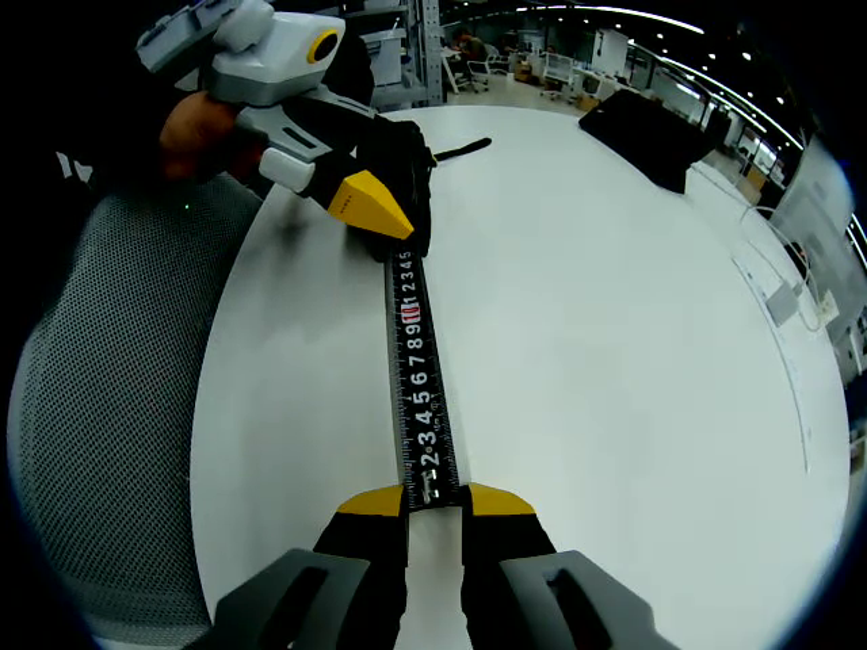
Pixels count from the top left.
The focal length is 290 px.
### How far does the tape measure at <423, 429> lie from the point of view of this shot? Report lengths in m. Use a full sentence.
The camera is separated from the tape measure at <423, 429> by 0.114 metres.

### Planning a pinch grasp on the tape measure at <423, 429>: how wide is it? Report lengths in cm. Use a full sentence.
The width of the tape measure at <423, 429> is 2.3 centimetres.

